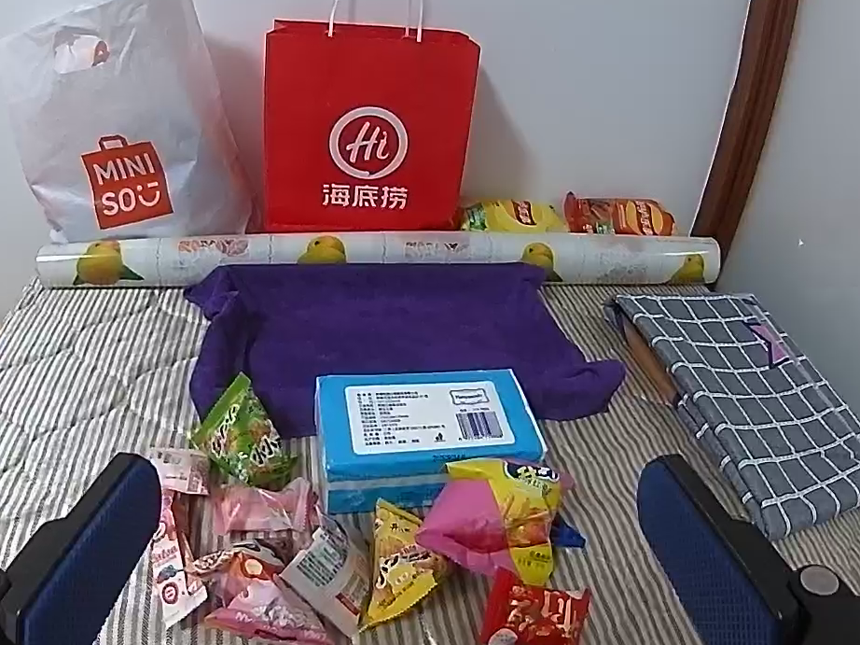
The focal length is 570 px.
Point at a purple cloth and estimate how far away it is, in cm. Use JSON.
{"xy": [288, 326], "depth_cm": 56.3}
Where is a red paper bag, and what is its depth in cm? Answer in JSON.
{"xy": [366, 107], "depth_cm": 58.5}
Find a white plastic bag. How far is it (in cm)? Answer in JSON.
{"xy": [112, 86], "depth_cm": 48.0}
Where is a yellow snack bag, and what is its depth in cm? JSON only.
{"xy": [408, 570], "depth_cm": 30.0}
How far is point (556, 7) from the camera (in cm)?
66.3
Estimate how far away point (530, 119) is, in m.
0.748
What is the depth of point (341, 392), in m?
0.411
